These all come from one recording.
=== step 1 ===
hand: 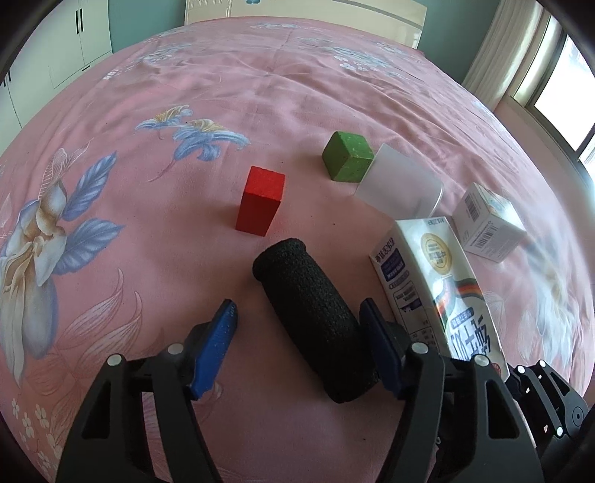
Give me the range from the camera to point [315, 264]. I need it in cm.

about 11.4 centimeters

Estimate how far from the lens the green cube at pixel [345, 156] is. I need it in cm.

about 15.7 centimeters

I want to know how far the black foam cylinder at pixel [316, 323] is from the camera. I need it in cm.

about 9.7 centimeters

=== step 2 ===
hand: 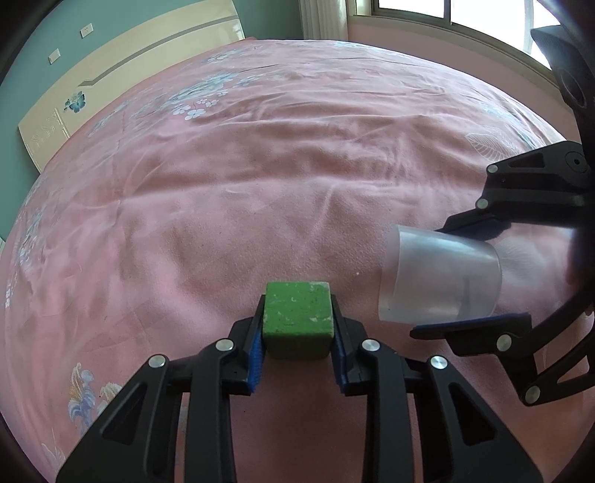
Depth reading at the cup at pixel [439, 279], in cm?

about 8.2 centimeters

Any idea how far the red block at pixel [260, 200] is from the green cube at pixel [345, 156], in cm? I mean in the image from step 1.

about 8.1 centimeters

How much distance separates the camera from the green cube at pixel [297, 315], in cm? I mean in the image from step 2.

about 9.2 centimeters

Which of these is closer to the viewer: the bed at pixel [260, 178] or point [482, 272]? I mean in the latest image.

point [482, 272]

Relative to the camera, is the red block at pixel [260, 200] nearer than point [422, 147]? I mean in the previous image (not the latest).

yes

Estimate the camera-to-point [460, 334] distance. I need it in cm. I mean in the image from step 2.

about 7.7 centimeters

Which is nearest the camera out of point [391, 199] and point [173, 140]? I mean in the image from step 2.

point [391, 199]

